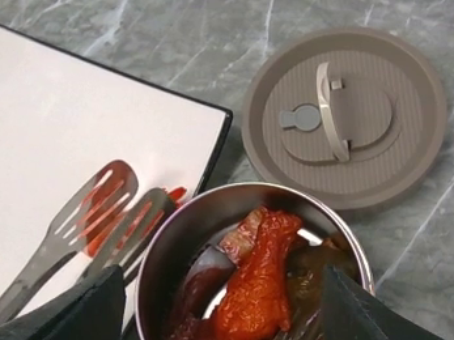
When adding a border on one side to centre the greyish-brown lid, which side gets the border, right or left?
right
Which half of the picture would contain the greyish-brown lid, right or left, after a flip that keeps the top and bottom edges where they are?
left
